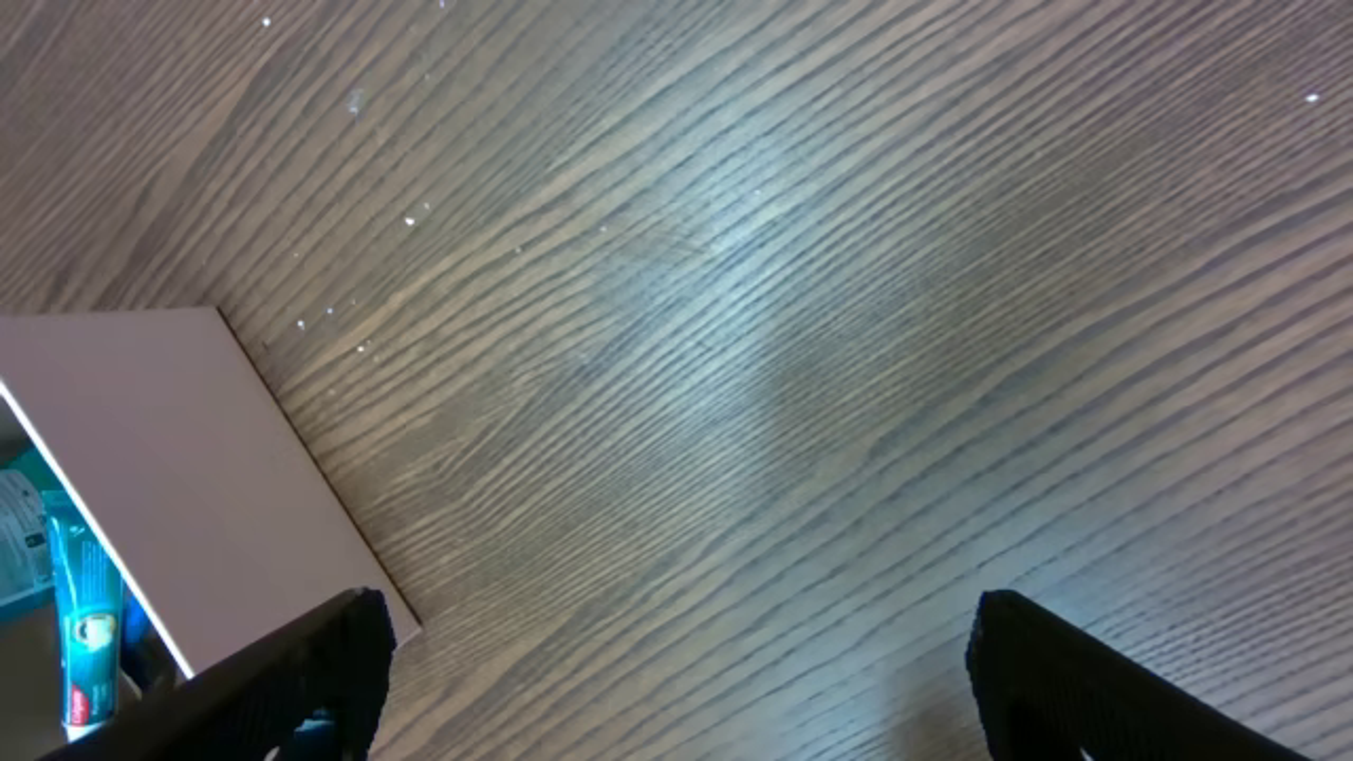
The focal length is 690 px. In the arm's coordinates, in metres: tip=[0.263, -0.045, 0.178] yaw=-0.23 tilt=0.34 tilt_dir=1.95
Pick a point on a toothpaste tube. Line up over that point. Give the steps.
Toothpaste tube: at (87, 573)
Where the gripper would land: (764, 395)
Gap right in the image ≈ -0.299 m
Gap up in the image ≈ -0.087 m
Image right, in the arm's axes = (cos(yaw), sin(yaw)) = (cos(-0.23), sin(-0.23)) = (0.974, -0.228)
Image up, in the arm's axes = (-sin(yaw), cos(yaw)) = (0.228, 0.974)
Move = gap right · image right + gap up · image up = -0.299 · (0.974, -0.228) + (-0.087) · (0.228, 0.974) = (-0.311, -0.017) m
Goal = tip + move = (0.263, -0.045) + (-0.311, -0.017) = (-0.048, -0.062) m
Length of the move = √((-0.311)² + (-0.017)²) = 0.311 m
Lined up before the move (within 0.02 m)? 0.311 ≥ 0.02, so no
